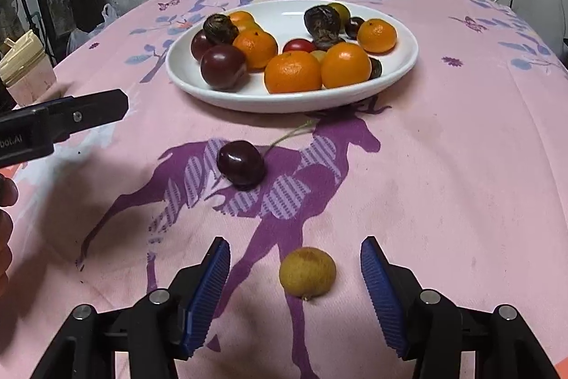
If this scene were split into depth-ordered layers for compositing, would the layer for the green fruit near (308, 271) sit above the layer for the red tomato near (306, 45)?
yes
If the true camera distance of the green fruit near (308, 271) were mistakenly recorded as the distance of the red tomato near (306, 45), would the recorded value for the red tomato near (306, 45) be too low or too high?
too low
